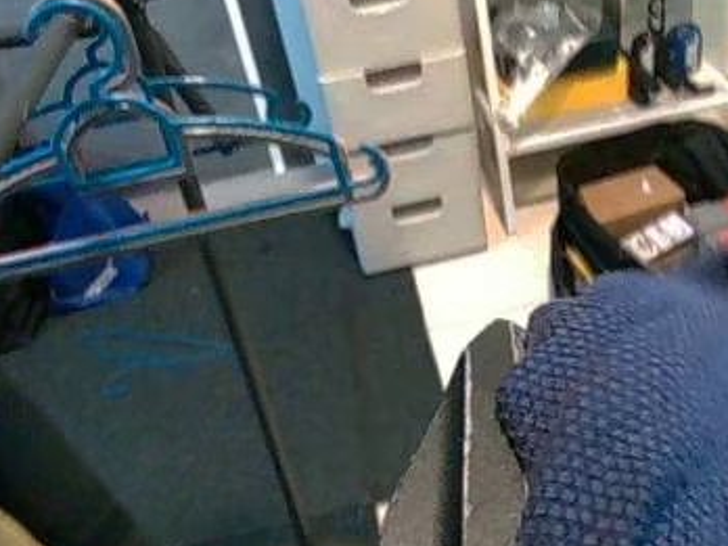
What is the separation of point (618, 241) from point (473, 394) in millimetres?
1339

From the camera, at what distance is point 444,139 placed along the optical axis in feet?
4.942

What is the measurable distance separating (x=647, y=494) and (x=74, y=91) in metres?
0.596

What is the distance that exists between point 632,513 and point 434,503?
0.055ft

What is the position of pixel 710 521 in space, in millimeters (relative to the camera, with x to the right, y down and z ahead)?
(27, 19, 63)

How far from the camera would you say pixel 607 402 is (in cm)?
7.0

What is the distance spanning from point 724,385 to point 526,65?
1525 mm

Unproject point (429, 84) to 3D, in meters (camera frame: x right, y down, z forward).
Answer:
(0.115, -0.327, 1.451)

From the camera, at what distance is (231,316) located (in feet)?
2.711

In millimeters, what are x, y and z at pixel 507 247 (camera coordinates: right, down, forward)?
(282, -51, 1642)

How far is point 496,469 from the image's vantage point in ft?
0.237

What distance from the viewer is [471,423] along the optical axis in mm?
78

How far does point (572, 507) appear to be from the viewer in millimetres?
65

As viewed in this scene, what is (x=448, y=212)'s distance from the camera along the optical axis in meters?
1.582

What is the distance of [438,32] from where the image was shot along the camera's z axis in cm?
140.7

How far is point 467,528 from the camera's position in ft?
0.226
